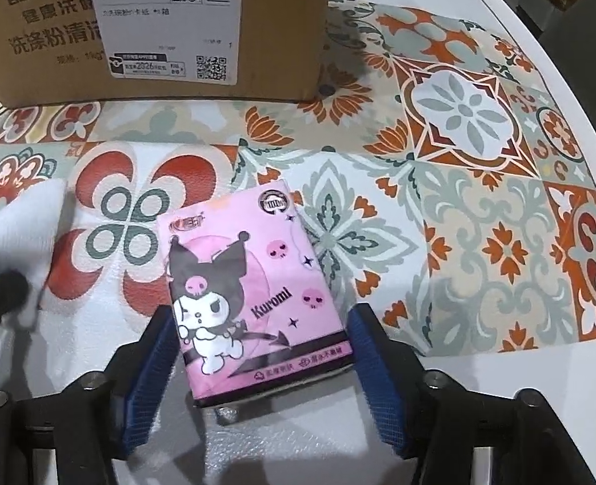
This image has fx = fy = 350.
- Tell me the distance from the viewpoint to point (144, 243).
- around 14.3 centimeters
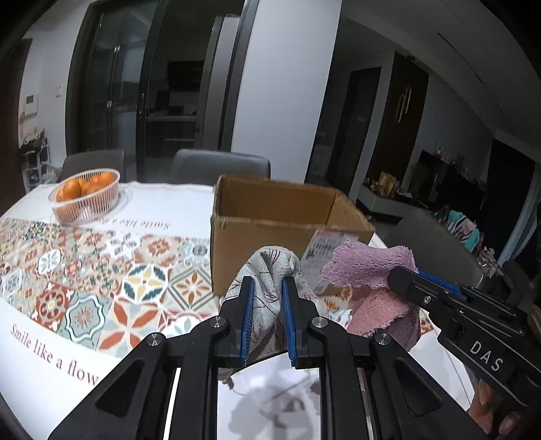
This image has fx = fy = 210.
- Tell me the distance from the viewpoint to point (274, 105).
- around 122.4 centimeters
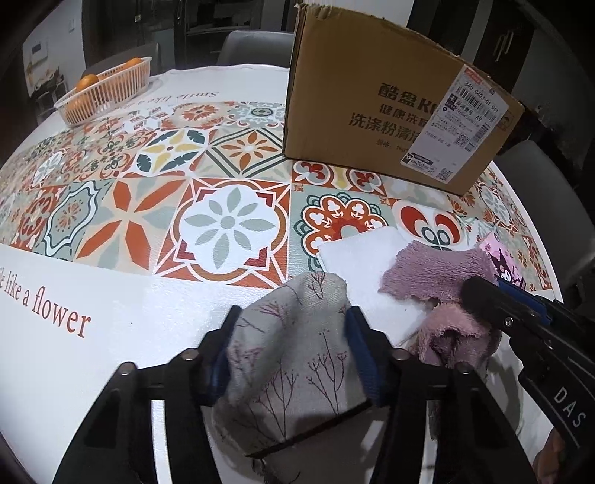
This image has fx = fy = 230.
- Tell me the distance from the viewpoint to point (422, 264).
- around 12.4 centimeters
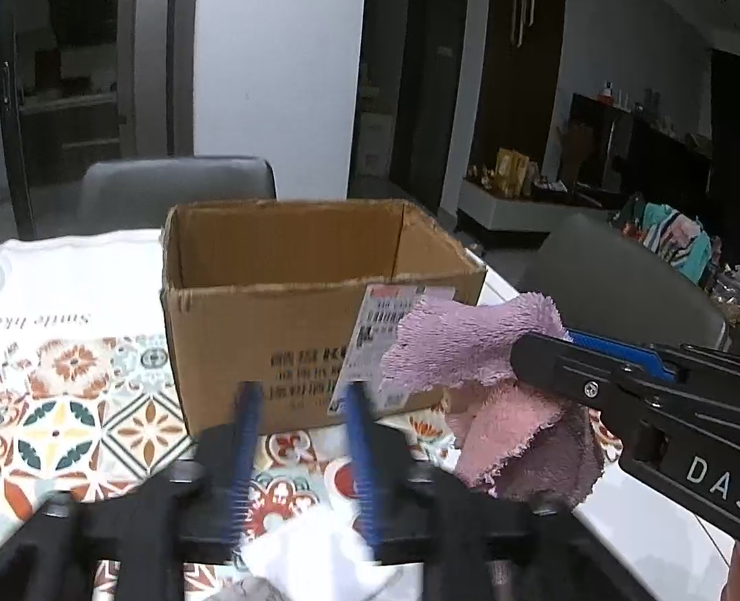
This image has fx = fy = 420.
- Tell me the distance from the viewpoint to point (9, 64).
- around 87.8 centimeters
